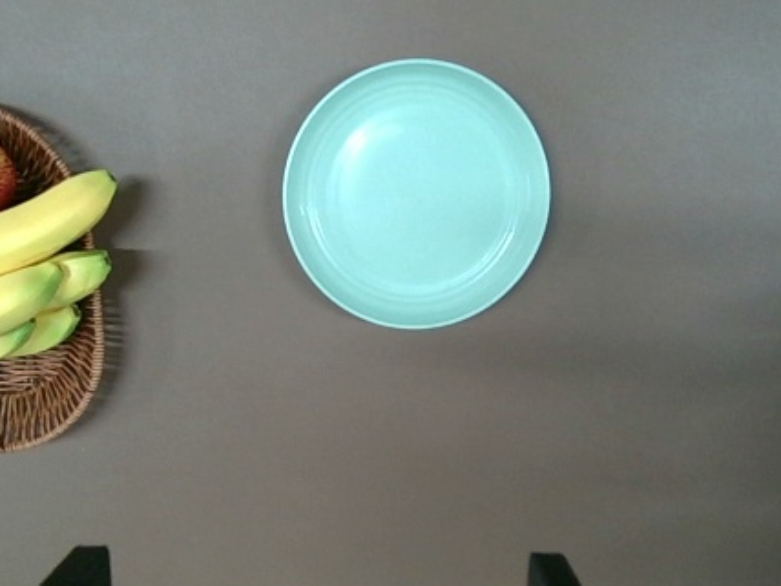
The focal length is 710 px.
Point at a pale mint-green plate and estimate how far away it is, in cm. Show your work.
Location: (418, 172)
Opposite edges: (416, 59), (416, 327)
Apparent size = 327 - 59 = 268 px
True size ≈ 20.0 cm
Depth = focal length · true size / apparent size = 710 · 20.0 / 268 = 53.0 cm
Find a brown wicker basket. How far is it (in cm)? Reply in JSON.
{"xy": [17, 404], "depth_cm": 59.0}
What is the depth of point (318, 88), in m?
0.532
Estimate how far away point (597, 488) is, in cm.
61.0
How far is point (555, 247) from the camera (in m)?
0.558
